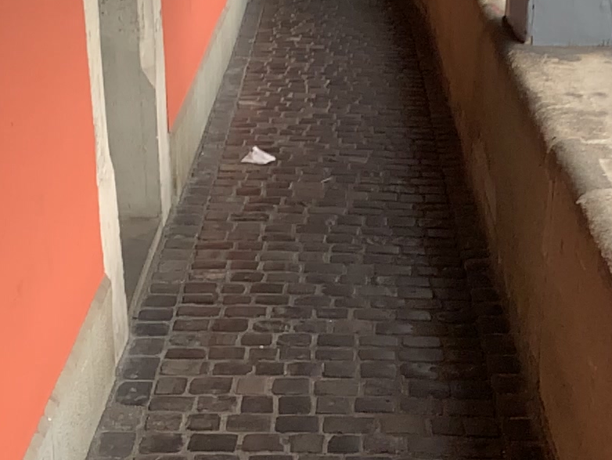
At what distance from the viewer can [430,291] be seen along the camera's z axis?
12.1 ft

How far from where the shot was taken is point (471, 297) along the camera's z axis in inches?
143

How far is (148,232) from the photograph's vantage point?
4.02 metres

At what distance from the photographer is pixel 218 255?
398cm

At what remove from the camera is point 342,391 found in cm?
306

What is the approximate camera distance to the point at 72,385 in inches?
103

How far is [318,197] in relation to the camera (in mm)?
4530

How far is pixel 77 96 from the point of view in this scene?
2.72 metres

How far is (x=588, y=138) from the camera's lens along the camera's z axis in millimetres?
2902
